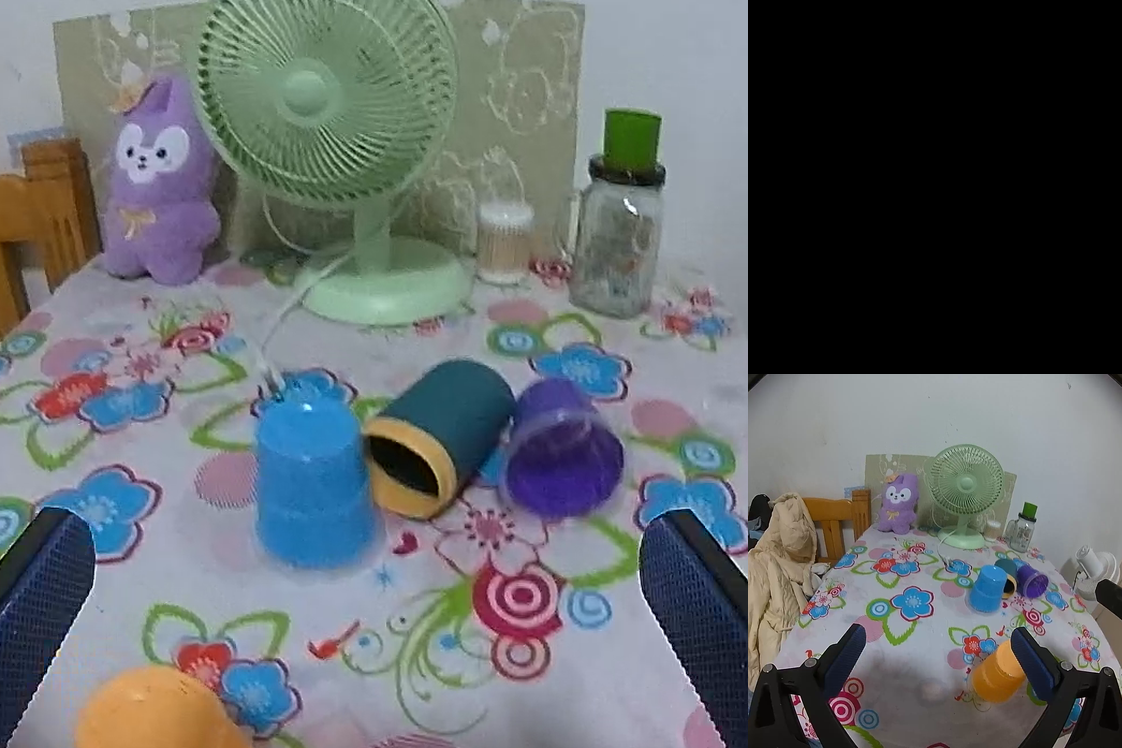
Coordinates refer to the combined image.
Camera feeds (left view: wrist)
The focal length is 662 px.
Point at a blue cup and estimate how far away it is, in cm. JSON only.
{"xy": [312, 489], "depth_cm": 32.0}
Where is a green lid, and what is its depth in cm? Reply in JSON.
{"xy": [632, 140], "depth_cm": 53.1}
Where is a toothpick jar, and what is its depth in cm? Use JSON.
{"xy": [505, 242], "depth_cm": 64.6}
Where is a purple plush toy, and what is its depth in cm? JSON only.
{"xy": [157, 184], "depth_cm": 64.6}
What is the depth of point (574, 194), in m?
0.689
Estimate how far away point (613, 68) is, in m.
0.621
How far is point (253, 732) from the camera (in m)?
0.257
